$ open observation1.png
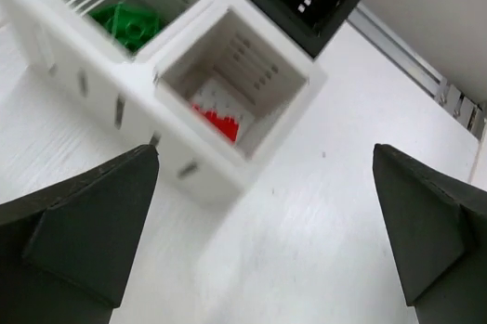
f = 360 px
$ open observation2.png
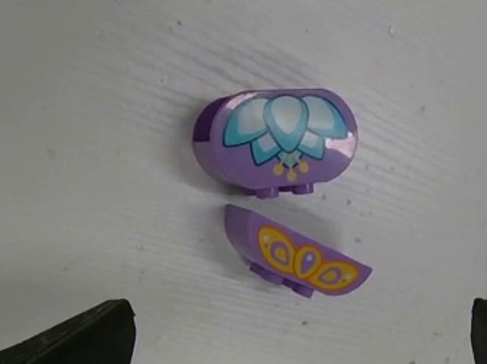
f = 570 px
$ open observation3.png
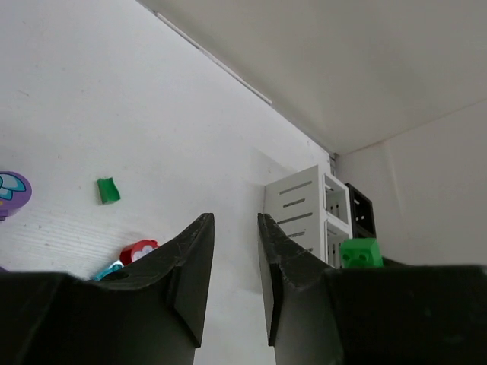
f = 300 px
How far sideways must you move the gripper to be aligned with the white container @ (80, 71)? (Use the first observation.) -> Estimate: 11.8 cm left.
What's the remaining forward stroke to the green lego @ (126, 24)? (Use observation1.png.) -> The green lego @ (126, 24) is 14.9 cm ahead.
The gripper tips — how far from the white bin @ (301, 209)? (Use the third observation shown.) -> I estimate 38.4 cm.
